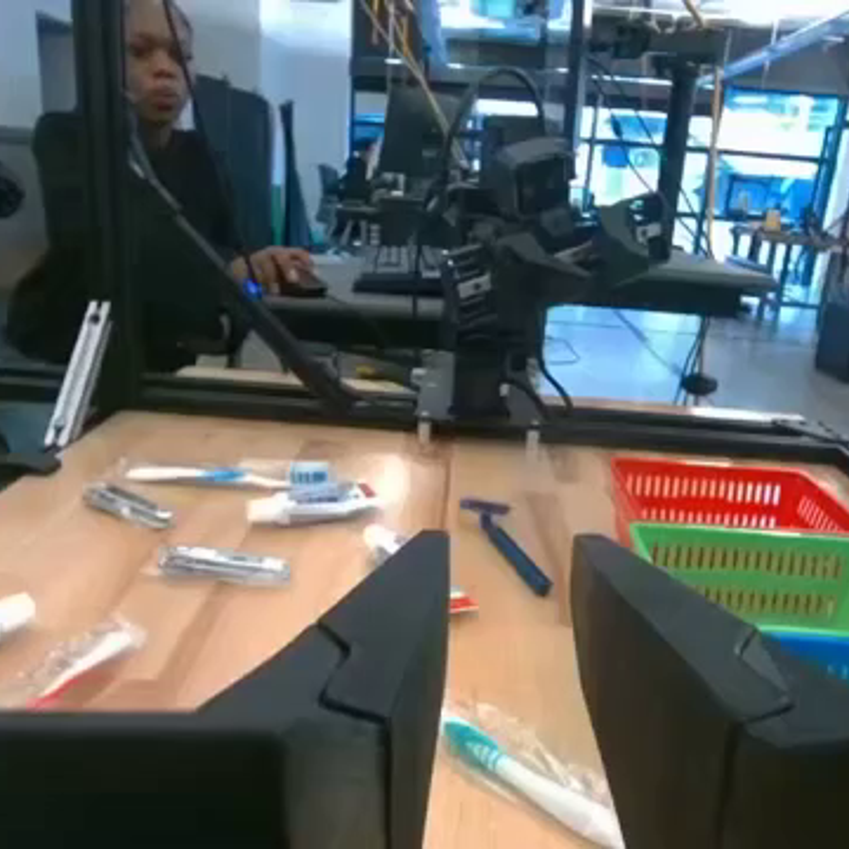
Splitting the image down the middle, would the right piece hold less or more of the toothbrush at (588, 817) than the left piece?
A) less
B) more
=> B
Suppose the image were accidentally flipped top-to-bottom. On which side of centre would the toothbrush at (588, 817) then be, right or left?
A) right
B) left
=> A
